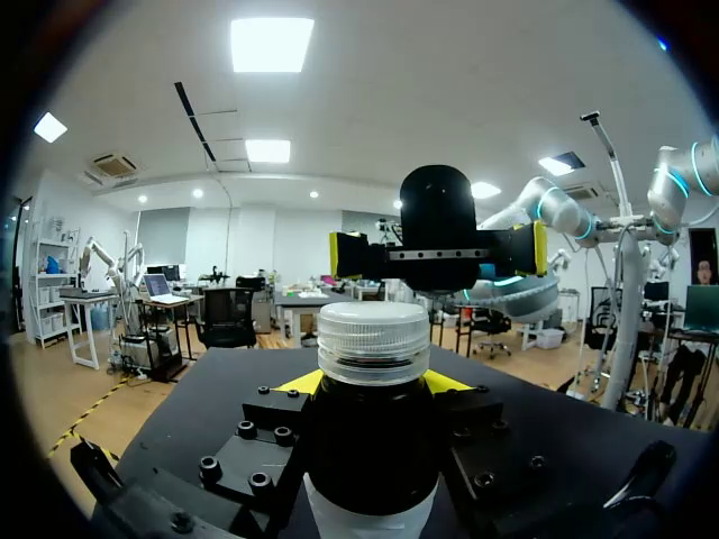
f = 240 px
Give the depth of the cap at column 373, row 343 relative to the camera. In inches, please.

about 3.1 inches

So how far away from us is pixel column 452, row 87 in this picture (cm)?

about 143.0 centimetres

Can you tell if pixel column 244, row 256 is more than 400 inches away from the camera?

no

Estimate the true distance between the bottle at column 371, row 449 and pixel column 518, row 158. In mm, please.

about 3580 millimetres

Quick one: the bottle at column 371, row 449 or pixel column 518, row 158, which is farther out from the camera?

pixel column 518, row 158

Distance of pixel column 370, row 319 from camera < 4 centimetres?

no

